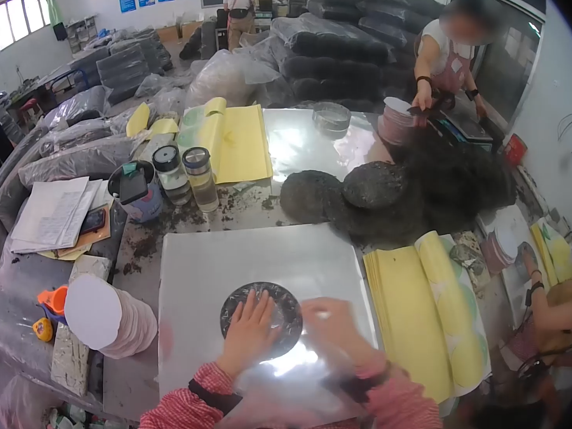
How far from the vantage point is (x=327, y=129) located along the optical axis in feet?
3.110

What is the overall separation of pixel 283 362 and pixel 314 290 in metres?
0.479

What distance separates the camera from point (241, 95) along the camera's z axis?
5.727 ft

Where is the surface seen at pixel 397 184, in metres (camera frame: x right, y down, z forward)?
(0.326, -0.086, 0.634)

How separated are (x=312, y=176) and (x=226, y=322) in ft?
1.667

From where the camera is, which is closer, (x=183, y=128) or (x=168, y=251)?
(x=168, y=251)

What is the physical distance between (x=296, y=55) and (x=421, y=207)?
4.764 ft

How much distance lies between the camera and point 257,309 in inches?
18.11

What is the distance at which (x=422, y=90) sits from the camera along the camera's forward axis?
662 millimetres

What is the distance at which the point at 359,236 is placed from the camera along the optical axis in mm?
627

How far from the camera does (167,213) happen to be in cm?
65.1

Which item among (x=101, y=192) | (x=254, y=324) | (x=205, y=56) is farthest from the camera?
(x=205, y=56)

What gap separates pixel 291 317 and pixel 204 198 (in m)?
0.384

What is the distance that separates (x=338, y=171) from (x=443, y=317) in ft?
1.923

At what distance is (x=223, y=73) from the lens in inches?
62.24

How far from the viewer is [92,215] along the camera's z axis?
0.565 m

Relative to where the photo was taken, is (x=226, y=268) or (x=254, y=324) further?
(x=226, y=268)

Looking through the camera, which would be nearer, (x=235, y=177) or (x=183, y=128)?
(x=235, y=177)

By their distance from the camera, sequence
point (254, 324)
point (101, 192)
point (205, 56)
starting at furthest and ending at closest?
point (205, 56), point (101, 192), point (254, 324)

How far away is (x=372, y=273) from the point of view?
58.5 cm

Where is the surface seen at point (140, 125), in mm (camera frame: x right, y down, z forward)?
(-563, -358, 761)

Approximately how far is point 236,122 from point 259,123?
0.095 meters

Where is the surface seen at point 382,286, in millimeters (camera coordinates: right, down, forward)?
(254, 183, 560)
